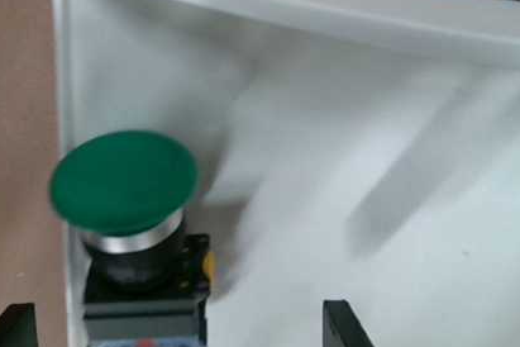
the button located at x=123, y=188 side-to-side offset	1.2 centimeters left
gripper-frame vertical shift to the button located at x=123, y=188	5.0 centimeters up
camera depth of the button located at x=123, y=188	12.4 centimeters
